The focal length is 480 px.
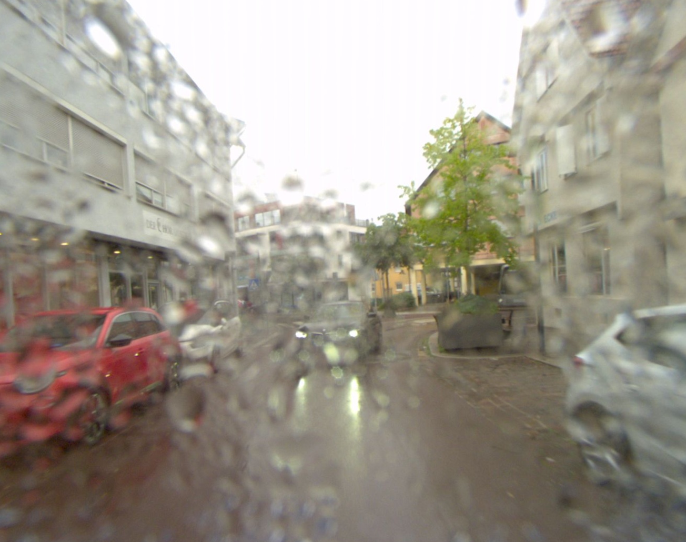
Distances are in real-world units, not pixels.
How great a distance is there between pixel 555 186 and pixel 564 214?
1240 mm

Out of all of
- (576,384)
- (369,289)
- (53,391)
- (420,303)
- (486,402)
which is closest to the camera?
(576,384)

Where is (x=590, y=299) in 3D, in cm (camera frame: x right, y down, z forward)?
(692, 86, 1444)

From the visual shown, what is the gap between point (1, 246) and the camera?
8979 mm

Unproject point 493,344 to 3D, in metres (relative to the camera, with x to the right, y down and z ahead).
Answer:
(3.70, 1.91, 12.48)

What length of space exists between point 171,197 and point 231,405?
403 inches

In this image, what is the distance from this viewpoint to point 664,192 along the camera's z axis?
1165cm

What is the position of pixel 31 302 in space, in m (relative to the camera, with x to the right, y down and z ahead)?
(-7.73, 0.78, 11.01)

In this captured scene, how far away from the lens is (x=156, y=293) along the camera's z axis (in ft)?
52.7

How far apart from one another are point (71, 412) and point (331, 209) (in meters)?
55.7

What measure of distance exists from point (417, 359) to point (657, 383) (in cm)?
937

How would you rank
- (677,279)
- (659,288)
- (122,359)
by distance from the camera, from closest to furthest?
(122,359), (677,279), (659,288)

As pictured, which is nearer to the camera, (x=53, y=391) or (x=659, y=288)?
(x=53, y=391)

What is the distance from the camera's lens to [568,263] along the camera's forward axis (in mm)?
15727

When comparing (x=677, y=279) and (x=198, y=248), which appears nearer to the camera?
(x=677, y=279)

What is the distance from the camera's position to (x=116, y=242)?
39.1 ft

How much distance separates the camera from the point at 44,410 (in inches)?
168

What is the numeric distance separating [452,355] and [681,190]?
19.2 ft

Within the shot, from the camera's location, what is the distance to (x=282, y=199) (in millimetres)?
56278

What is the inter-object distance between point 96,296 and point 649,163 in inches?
548

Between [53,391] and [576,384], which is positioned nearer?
[576,384]

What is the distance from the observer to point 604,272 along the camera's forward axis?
1336cm

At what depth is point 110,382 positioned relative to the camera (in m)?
5.33
